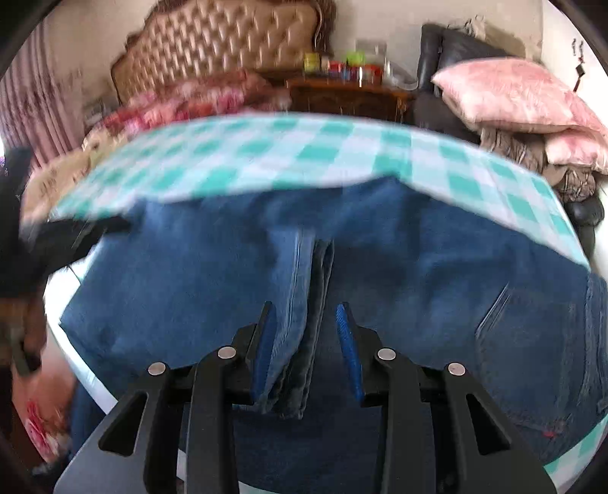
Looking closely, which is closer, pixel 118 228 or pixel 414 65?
pixel 118 228

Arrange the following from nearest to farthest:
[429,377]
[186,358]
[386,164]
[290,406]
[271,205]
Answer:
1. [429,377]
2. [290,406]
3. [186,358]
4. [271,205]
5. [386,164]

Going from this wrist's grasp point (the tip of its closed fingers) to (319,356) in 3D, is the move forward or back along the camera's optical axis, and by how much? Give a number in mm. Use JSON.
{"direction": "forward", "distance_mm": 22}

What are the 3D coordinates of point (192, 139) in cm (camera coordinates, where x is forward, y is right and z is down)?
(46.7, -27.0, -26.9)

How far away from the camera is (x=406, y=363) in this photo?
69 mm

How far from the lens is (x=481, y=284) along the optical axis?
0.499 ft

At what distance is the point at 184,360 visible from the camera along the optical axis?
14.8cm

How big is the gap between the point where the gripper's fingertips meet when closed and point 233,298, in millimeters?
78

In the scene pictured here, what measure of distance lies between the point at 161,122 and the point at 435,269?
0.992 m

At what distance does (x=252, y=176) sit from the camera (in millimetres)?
318

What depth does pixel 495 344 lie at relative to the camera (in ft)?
0.392

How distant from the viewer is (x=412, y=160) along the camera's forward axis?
331mm

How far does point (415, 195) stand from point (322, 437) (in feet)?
0.803

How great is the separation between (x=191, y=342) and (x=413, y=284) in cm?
18.7

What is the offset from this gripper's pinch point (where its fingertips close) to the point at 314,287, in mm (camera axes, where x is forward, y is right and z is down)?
(50, 6, -9)

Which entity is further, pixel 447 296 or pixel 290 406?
pixel 447 296

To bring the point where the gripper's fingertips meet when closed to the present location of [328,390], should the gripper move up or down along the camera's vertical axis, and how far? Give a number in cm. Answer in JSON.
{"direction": "down", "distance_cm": 5.5}

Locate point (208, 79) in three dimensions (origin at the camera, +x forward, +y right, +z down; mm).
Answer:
(1032, -582, -1032)

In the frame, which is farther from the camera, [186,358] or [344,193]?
[344,193]

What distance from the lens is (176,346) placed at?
15.5cm

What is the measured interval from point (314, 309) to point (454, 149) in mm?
424

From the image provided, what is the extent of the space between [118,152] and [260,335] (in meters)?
0.813

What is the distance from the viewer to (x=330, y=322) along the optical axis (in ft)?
0.548

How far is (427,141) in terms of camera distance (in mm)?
379

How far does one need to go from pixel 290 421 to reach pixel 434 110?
904 millimetres

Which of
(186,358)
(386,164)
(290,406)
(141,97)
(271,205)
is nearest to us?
(290,406)

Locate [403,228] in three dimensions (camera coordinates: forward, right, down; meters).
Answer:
(0.217, 0.097, -0.022)
